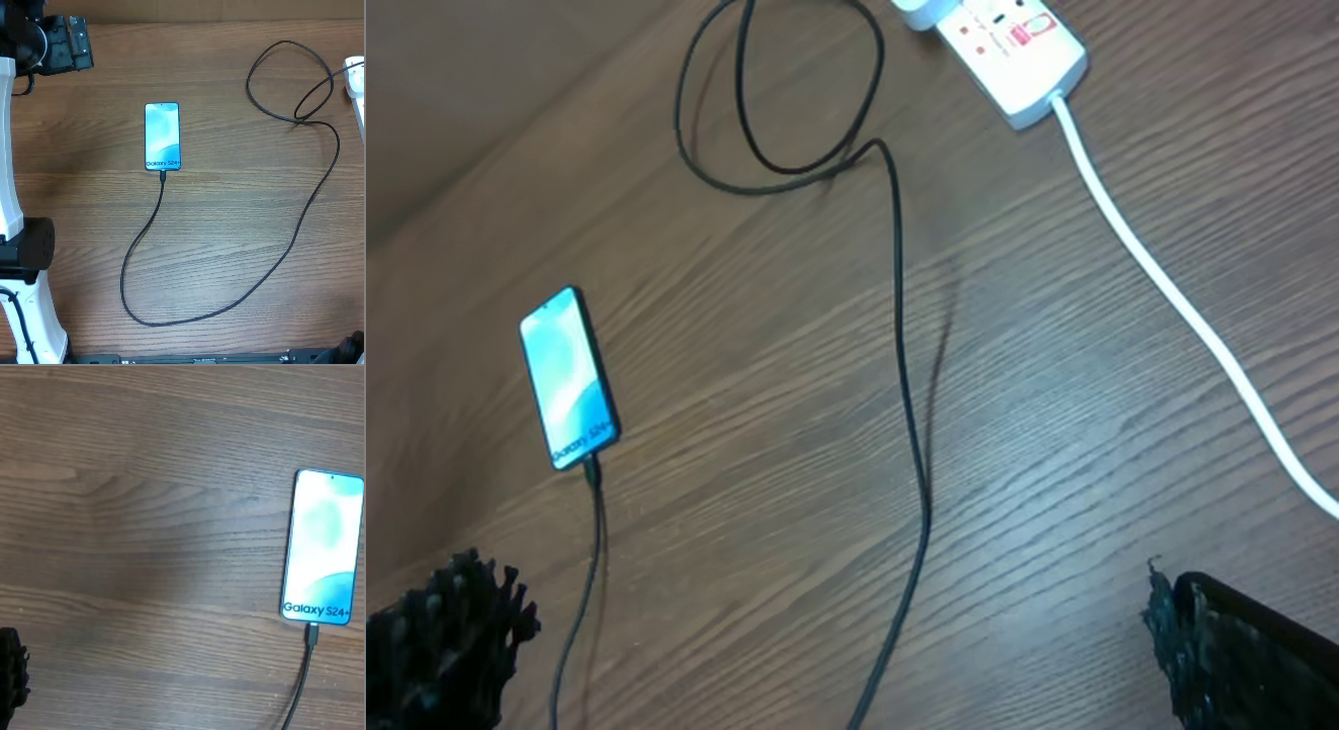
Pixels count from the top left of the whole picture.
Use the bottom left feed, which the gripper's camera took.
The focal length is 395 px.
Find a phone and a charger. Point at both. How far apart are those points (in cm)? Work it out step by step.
Phone: pixel (322, 546), depth ≈ 41.1 cm
Charger: pixel (311, 639), depth ≈ 41.0 cm
Difference in the image plane ≈ 9.8 cm
Depth difference = 41.1 − 41.0 = 0.1 cm
Total distance = √(difference in the image plane² + depth difference²) = √(9.8² + 0.1²) = 9.8 cm
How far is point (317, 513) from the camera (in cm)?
41.1
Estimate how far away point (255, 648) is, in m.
0.409
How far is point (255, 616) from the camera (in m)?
0.409
